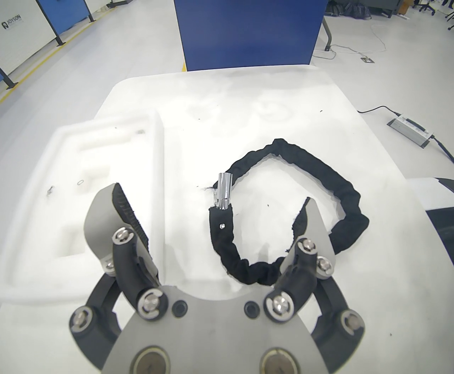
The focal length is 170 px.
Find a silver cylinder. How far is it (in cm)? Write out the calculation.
Pixel: (223, 189)
Opposite edges: (221, 209), (226, 172)
Size in the image = √((226 − 221)² + (209 − 172)²) = 37 px
Physical size ≈ 4.8 cm
Depth = focal length × physical size ÷ size in the image = 170 × 4.8 ÷ 37 = 22.1 cm
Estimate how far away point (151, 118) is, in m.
0.31
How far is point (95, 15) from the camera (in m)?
3.60
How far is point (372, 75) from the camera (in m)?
1.63
